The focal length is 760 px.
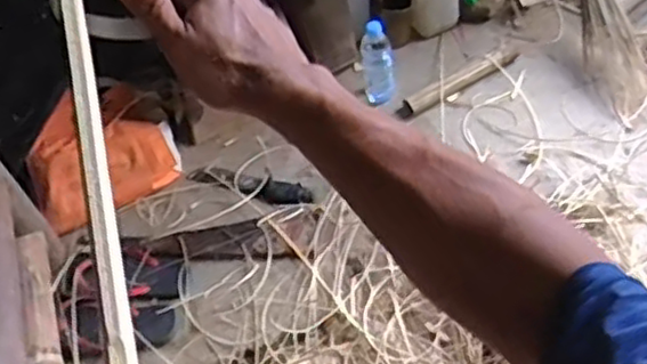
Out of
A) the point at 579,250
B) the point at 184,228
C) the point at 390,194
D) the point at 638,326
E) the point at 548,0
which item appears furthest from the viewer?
the point at 548,0

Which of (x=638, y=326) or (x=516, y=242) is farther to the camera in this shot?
(x=516, y=242)

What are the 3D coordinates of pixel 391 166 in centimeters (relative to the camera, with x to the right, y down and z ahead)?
(3.9, -0.9, 43.6)

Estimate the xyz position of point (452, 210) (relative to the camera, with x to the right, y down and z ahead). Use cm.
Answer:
(7.0, 1.6, 41.0)

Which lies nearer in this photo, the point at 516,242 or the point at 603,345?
the point at 603,345

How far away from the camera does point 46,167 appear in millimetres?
1603

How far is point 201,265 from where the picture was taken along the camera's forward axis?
5.090ft

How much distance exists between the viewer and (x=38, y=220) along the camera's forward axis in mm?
1492

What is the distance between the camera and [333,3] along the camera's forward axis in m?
1.640

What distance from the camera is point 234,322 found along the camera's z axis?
4.870 feet

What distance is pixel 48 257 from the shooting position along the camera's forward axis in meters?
1.493

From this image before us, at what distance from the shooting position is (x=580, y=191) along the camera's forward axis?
1.476 metres

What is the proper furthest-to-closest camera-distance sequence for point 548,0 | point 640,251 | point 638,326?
point 548,0 > point 640,251 > point 638,326

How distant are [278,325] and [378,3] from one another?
2.435 feet

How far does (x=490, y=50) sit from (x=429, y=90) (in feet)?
0.610

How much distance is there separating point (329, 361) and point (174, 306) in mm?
315

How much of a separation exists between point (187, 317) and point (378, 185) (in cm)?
111.4

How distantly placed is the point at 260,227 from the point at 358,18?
52.0cm

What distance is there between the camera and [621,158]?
1544 mm

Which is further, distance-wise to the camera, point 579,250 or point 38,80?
point 38,80

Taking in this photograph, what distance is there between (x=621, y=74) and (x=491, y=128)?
13.18 inches

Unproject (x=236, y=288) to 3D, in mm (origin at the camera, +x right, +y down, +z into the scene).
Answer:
(-161, 202, 1520)

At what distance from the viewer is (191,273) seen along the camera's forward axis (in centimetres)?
154.1
